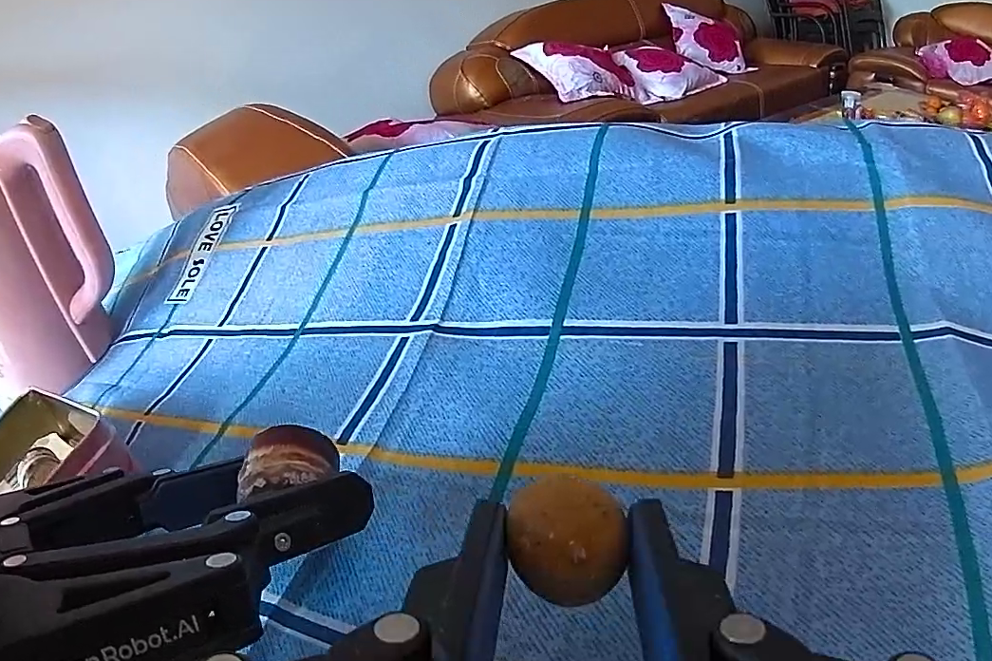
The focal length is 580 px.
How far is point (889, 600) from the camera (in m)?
0.136
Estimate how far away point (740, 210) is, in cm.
28.0
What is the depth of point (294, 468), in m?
0.163
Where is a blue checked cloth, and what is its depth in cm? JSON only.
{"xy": [874, 369], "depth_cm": 21.0}
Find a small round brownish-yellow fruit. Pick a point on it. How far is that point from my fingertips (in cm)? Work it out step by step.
Where the fingertips would meet: pixel (566, 526), depth ≈ 12.9 cm
Small round brownish-yellow fruit: pixel (568, 541), depth ≈ 10.8 cm
Forward = object depth - fingertip depth = 10.8 - 12.9 = -2.1 cm
Right of the fingertips ≈ 0.0 cm
Down from the fingertips ≈ -0.3 cm
Total distance = √(forward² + right² + down²) = √((-2.1)² + 0.0² + (-0.3)²) = 2.1 cm
